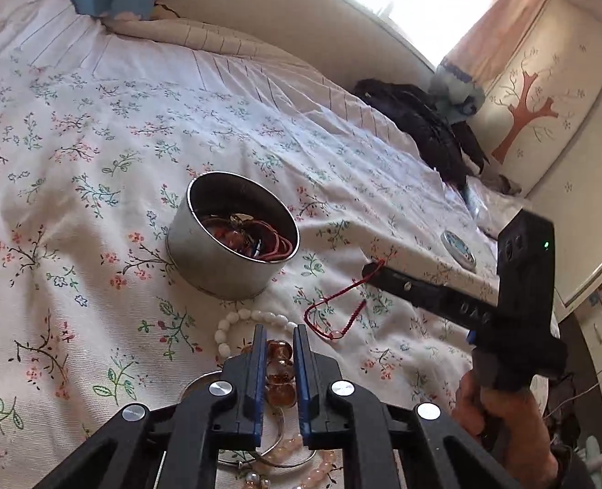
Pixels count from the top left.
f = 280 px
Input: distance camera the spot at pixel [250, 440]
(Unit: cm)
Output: 6 cm
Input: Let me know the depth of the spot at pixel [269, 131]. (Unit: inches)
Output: 18 in
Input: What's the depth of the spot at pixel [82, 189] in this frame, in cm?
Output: 17 cm
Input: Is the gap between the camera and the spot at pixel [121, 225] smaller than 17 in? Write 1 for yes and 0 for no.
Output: 1
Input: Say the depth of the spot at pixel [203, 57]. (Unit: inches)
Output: 24 in
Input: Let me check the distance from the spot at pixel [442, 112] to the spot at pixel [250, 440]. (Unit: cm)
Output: 167 cm
